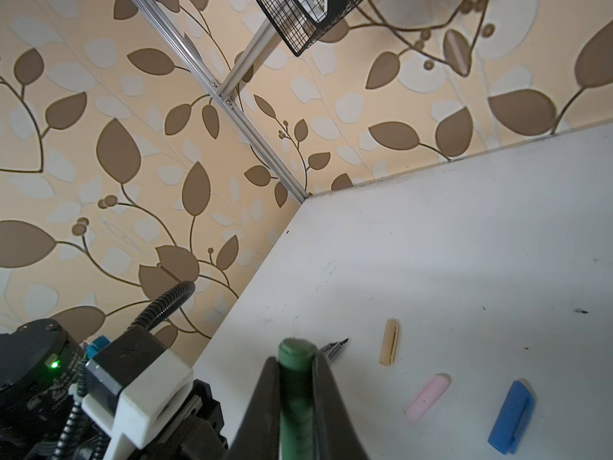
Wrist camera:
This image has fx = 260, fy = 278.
Question: Can you estimate how far the green cap seen at <294, 350> is from the spot at <18, 321>, in centimetres? Leave out the unit.
Answer: 76.6

Question: Can you estimate how far the spot at <547, 64> is from the spot at <514, 30>, in centimetres? Leave out the unit.
Answer: 6.7

Question: Can you estimate how far the spot at <81, 249> is from the spot at <287, 376>, in centimetres? Leave out the unit.
Answer: 73.4

Question: Can you estimate how far the spot at <487, 268> is from the spot at <269, 33>, in centimetres? Leave out the unit.
Answer: 57.9

Question: Who's farther from the camera here, the spot at <18, 321> or the green cap seen at <294, 350>?
Answer: spot at <18, 321>

Question: Tell me how far into the scene the spot at <547, 64> sits, measured from the camera. In centimetres, please. Leave out the unit.
Answer: 38.4

